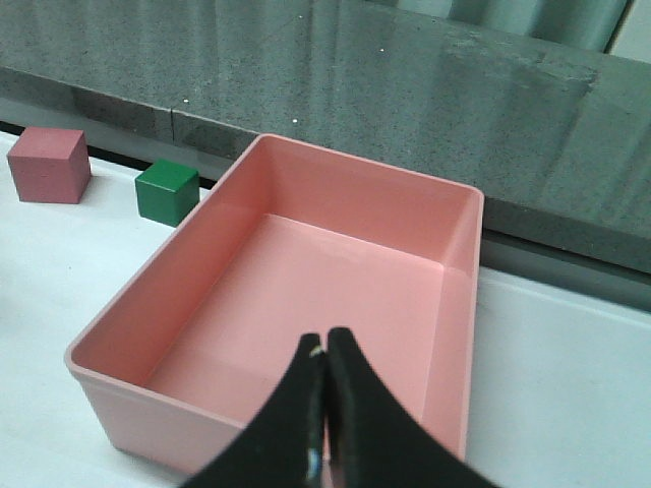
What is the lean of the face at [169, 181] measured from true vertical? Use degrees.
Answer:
89
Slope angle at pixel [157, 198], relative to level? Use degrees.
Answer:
90
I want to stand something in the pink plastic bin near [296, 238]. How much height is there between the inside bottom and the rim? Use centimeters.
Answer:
9.6
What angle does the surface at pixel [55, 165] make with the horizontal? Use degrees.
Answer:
89
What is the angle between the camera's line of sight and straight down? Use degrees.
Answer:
50
